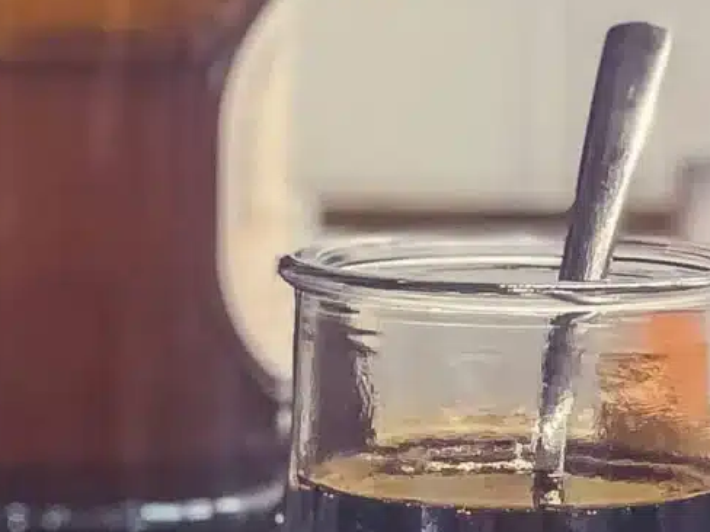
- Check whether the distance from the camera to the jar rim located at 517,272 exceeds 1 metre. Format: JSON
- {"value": false}
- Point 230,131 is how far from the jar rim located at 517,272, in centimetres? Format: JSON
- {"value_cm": 11.1}
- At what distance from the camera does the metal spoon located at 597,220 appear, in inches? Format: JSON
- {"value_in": 19.7}
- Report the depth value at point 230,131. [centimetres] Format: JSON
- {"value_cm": 62.4}
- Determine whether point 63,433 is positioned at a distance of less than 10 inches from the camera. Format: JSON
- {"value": false}
